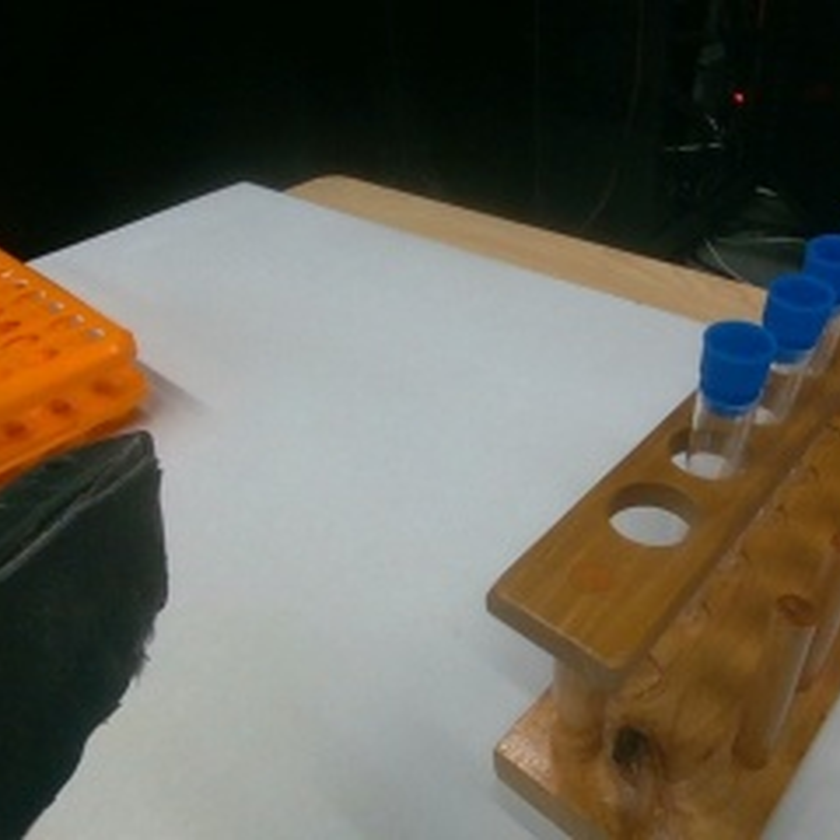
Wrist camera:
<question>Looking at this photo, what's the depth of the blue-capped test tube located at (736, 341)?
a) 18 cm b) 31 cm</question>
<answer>a</answer>
